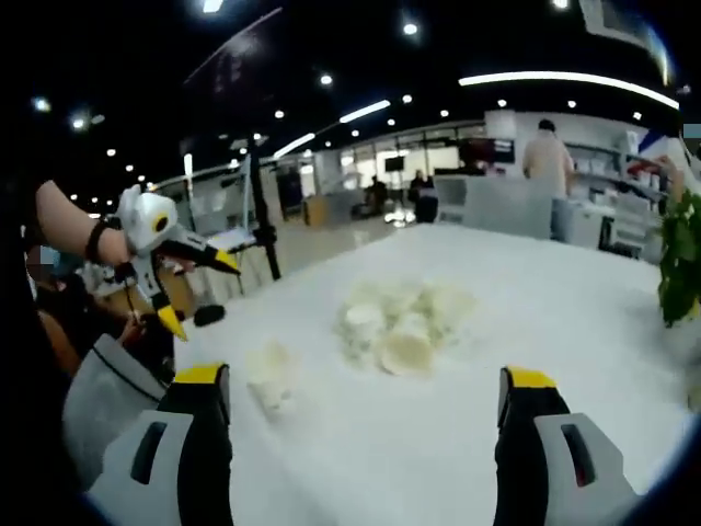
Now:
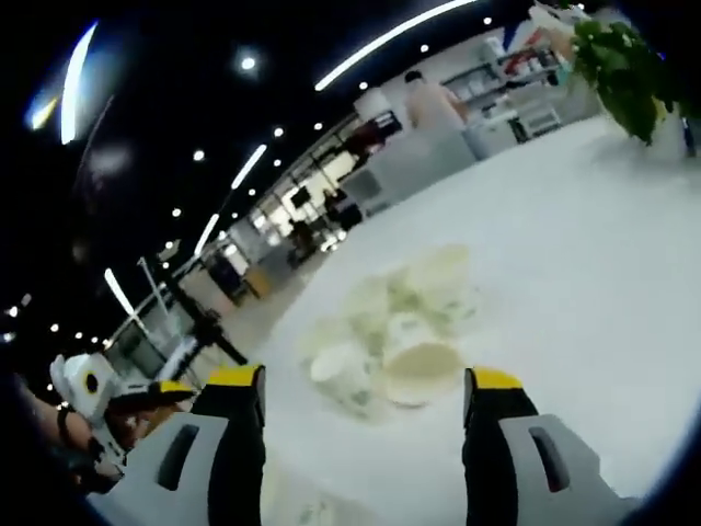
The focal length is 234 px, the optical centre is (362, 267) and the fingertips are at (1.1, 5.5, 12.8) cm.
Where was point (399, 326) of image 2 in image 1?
[411, 320]
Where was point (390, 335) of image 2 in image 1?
[403, 322]
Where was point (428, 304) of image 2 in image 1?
[436, 320]
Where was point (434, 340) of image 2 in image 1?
[427, 342]
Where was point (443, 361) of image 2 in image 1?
[421, 358]
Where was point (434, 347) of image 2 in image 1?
[424, 346]
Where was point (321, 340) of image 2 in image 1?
[361, 299]
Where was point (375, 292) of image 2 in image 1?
[410, 291]
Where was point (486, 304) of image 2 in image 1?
[472, 343]
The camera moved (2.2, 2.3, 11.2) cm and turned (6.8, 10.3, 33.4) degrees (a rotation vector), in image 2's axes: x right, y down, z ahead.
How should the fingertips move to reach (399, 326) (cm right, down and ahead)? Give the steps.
In image 1: (411, 320)
Lens distortion: small
With the camera's turn undone = (411, 320) rotated by (-6.8, -10.3, -33.4) degrees = (400, 322)
Parallax in y = 322 - 326 = -4 px, too small to triangulate
Estimated depth ≈ 22.8 cm
Right of the camera ≈ 3.7 cm
Down from the camera ≈ 5.9 cm
Offset = (right, down, depth) - fingertips = (3.7, 5.9, 22.8) - (1.1, 5.5, 12.8) = (2.6, 0.4, 10.0) cm
Between the fingers? no
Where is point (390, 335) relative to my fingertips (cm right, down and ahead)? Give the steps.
In image 1: (403, 322)
Lens distortion: small
With the camera's turn undone = (403, 322) rotated by (-6.8, -10.3, -33.4) degrees = (395, 329)
Parallax in y = 329 - 335 = -6 px, too small to triangulate
Estimated depth ≈ 22.0 cm
Right of the camera ≈ 2.7 cm
Down from the camera ≈ 6.7 cm
Offset = (right, down, depth) - fingertips = (2.7, 6.7, 22.0) - (1.1, 5.5, 12.8) = (1.6, 1.2, 9.2) cm
Between the fingers? no
